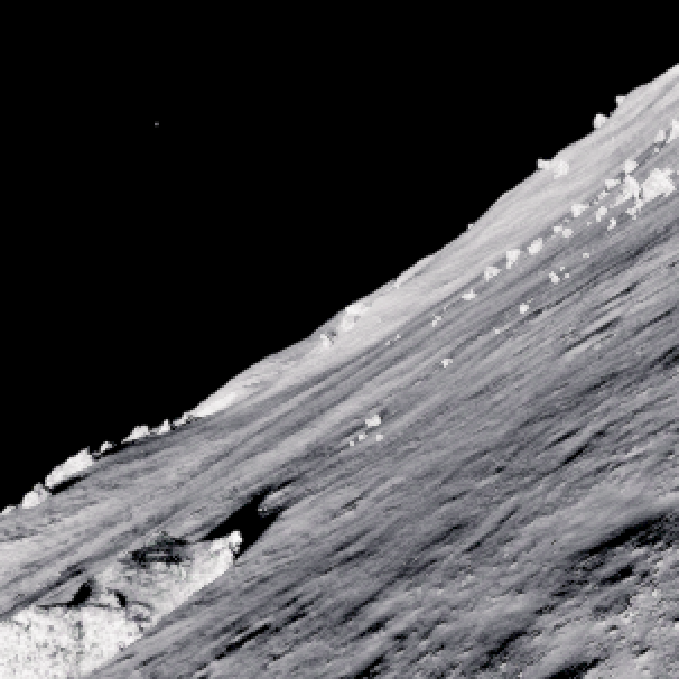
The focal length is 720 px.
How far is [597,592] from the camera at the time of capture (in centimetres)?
628

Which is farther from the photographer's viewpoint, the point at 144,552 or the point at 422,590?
the point at 144,552

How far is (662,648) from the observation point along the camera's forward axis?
498 cm

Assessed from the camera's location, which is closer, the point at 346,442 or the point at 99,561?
the point at 346,442

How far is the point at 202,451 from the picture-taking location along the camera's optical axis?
253 ft

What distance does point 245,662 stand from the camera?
11.7 meters

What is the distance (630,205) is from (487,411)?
33.4 meters

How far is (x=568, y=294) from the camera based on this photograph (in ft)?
84.5

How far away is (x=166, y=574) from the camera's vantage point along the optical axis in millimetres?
21004

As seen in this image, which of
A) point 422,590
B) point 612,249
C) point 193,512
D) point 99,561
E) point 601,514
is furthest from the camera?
point 99,561

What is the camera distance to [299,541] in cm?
1808

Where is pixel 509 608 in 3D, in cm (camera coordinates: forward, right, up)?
(718, 180, -282)

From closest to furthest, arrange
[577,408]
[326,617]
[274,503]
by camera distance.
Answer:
[326,617] → [577,408] → [274,503]

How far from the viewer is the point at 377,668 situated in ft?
26.6

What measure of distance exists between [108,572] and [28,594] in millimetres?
34781

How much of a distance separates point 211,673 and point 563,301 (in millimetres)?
17633

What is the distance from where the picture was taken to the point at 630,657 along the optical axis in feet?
16.9

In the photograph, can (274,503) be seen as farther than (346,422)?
No

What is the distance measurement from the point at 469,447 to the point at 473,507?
3.98 m

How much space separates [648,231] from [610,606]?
24536 millimetres

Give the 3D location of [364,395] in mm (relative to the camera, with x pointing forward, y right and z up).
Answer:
(40222, 1657, -3188)

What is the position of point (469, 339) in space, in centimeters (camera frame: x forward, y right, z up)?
(3326, 628, -4)

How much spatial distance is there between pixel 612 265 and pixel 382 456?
11390 mm
